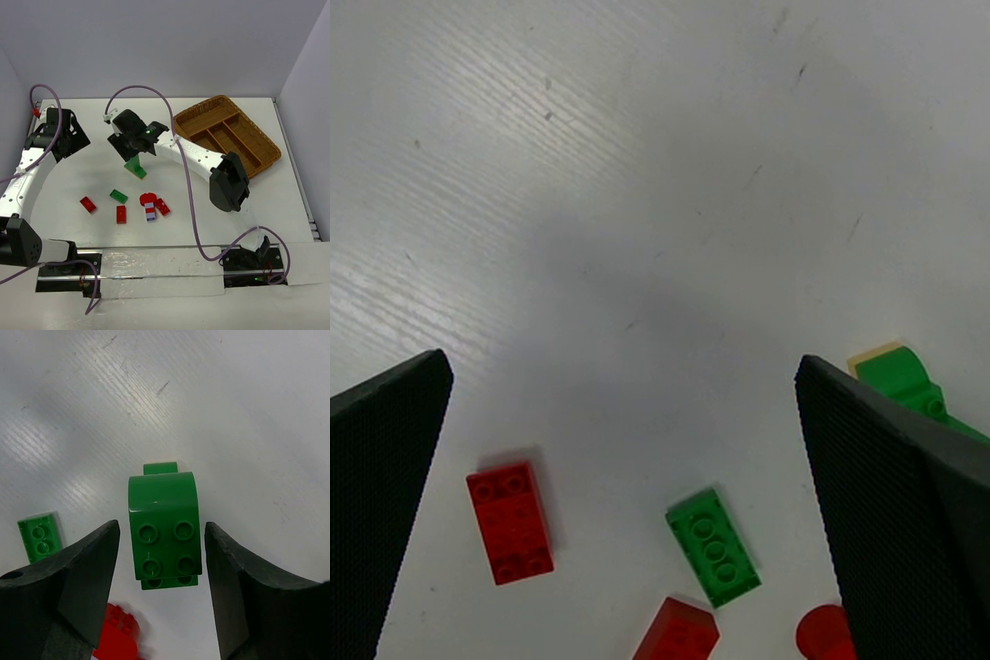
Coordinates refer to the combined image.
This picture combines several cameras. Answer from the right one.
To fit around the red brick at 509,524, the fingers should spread 33 mm.
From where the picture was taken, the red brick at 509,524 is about 313 mm away.
